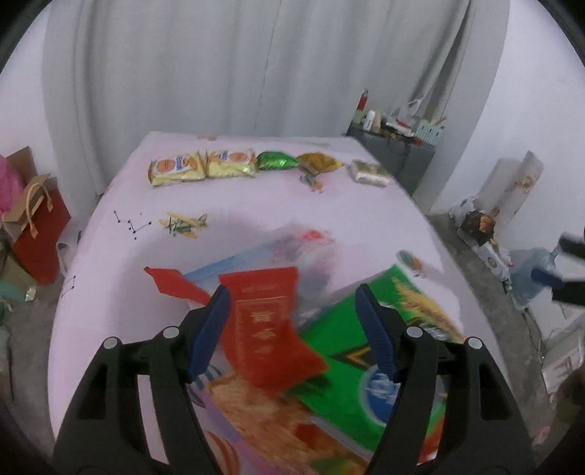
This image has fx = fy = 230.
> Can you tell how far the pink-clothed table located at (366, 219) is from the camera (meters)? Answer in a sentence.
The distance between the lens and the pink-clothed table located at (366, 219) is 0.355 m.
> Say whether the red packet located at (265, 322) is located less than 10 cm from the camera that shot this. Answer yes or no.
no
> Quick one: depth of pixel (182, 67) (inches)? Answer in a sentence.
The estimated depth of pixel (182, 67) from the camera is 25.2 in.
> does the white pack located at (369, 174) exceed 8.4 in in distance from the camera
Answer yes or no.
yes
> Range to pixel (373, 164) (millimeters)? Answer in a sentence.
The camera is separated from pixel (373, 164) by 447 mm.
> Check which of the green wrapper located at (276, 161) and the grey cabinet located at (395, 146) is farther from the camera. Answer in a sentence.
Given the green wrapper located at (276, 161) and the grey cabinet located at (395, 146), the farther one from the lens is the grey cabinet.
